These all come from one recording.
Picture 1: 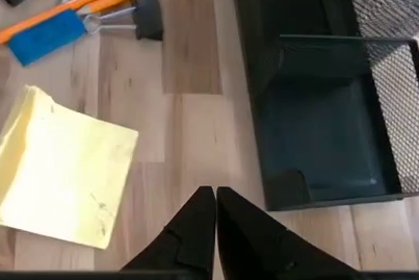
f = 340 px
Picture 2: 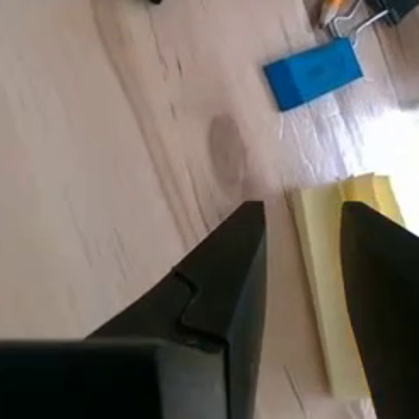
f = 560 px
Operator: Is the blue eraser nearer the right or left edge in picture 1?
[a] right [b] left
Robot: [b] left
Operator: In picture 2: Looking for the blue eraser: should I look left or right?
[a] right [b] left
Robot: [a] right
